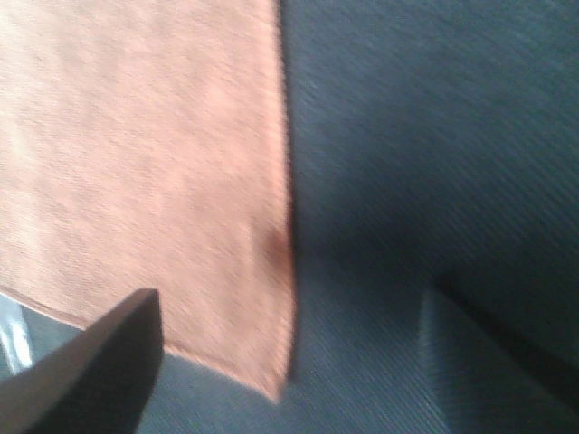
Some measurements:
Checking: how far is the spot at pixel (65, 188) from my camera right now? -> 6.7 inches
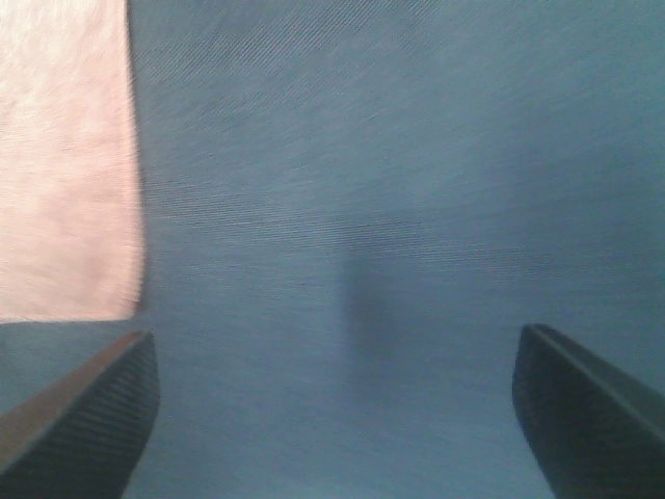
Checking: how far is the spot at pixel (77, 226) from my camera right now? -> 10.5 inches
